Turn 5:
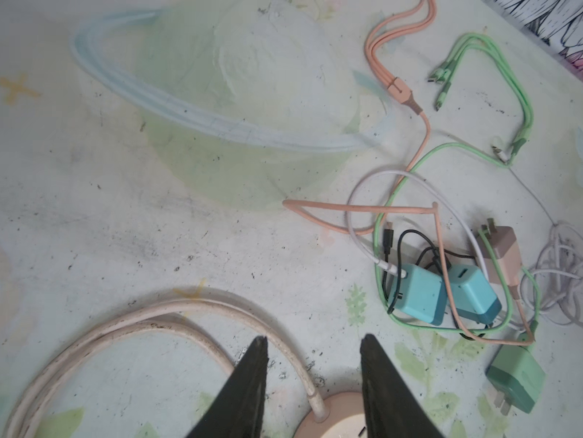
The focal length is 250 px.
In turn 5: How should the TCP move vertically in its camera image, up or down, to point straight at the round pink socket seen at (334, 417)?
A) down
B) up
A) down
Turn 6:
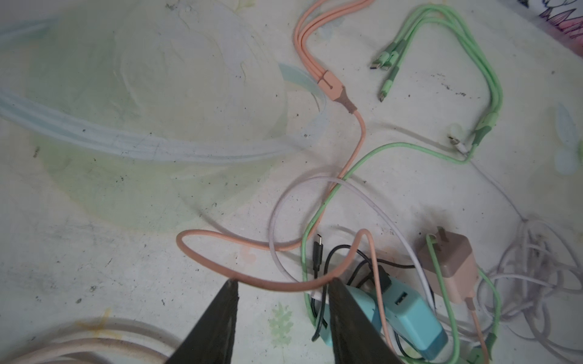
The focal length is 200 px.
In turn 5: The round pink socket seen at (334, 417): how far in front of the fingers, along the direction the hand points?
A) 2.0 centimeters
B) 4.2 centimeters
B) 4.2 centimeters
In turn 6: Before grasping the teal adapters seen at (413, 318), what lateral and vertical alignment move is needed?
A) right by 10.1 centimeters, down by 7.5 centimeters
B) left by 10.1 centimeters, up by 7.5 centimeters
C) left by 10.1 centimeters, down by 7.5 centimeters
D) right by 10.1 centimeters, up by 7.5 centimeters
A) right by 10.1 centimeters, down by 7.5 centimeters
